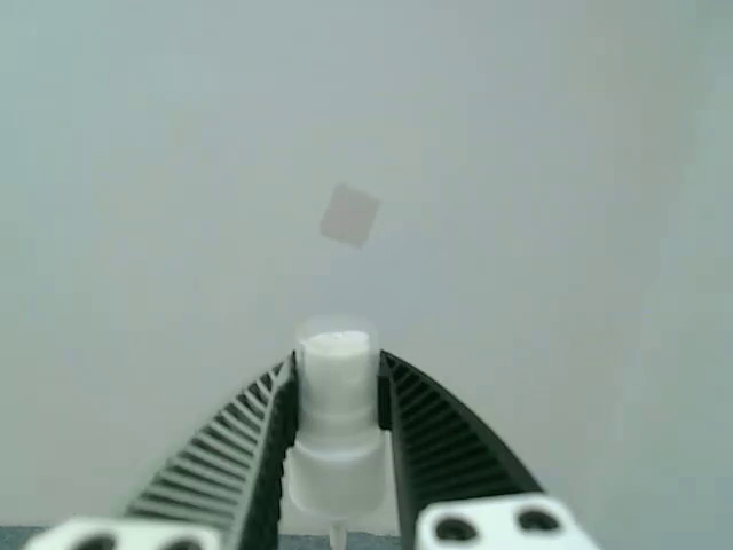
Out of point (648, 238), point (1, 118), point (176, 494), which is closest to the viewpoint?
point (176, 494)

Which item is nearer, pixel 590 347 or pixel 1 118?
pixel 1 118

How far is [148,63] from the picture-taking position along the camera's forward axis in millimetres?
399

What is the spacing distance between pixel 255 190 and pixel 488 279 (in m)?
0.240

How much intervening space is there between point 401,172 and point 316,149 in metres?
0.079

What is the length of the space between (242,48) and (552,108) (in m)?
0.280

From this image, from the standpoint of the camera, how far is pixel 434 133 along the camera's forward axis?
18.22 inches

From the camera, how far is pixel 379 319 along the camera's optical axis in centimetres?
49.7

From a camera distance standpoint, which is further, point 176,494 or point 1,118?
point 1,118

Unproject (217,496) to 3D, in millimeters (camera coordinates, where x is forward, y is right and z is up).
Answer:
(81, -23, -34)

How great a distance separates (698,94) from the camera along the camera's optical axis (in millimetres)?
503

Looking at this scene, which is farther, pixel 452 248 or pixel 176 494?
pixel 452 248

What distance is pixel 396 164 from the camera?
1.520 feet

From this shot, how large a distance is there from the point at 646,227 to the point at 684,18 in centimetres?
19.6

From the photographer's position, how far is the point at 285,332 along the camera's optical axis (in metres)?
0.482

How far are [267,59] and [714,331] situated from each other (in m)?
0.521

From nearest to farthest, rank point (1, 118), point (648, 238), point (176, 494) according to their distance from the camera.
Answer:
point (176, 494) → point (1, 118) → point (648, 238)

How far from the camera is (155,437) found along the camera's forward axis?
48.9cm

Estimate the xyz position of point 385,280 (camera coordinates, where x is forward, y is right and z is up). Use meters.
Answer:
(0.489, 0.019, 0.002)

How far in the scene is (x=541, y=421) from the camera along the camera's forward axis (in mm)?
572

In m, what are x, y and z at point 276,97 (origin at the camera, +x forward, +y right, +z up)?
(0.425, -0.073, 0.151)

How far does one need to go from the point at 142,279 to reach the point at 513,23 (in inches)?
15.35

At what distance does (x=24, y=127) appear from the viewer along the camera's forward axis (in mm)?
390
